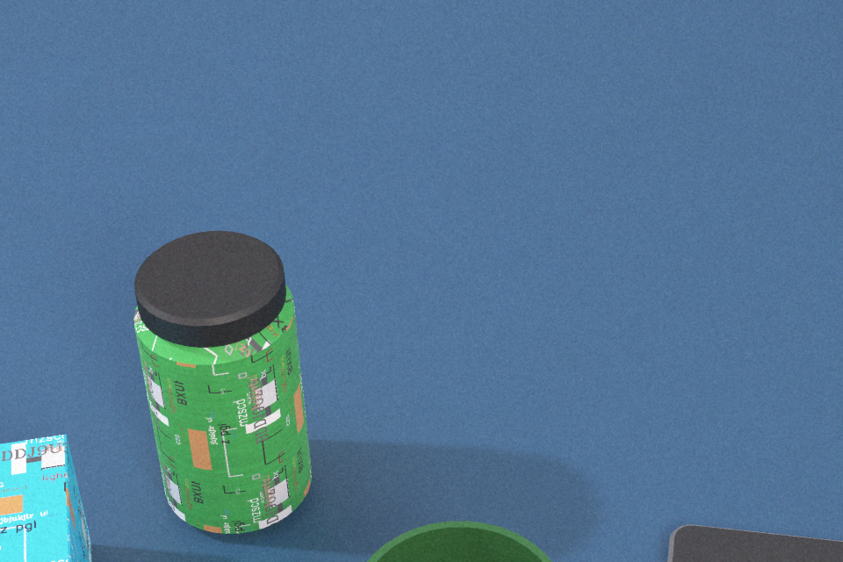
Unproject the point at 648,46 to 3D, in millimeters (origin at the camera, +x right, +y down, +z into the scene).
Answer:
(139, -144, 1041)

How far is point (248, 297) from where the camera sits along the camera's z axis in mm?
673

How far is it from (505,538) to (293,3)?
569 millimetres

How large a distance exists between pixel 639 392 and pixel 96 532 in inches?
10.17

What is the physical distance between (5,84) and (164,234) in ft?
0.626

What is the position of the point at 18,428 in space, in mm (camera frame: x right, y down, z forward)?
(-189, 69, 798)

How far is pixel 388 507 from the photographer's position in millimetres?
751

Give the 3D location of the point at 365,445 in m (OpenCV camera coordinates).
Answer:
(-0.026, 0.076, 0.782)

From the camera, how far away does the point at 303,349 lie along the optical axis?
0.835m

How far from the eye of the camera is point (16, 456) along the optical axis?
0.688 meters

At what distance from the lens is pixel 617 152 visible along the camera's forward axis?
95.5 cm

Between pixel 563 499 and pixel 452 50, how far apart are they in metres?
0.380

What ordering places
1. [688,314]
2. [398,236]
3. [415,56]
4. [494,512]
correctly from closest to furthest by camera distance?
1. [494,512]
2. [688,314]
3. [398,236]
4. [415,56]

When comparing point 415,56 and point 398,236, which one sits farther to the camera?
point 415,56

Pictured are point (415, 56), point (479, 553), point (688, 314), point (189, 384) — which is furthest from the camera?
point (415, 56)

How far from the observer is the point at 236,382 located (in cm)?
68.1

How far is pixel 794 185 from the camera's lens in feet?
3.037

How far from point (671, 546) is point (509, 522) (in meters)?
0.071

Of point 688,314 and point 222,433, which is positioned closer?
point 222,433

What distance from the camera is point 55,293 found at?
2.870 feet

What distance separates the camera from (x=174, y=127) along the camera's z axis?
38.94 inches

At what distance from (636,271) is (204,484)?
0.887 ft

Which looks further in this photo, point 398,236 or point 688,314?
point 398,236
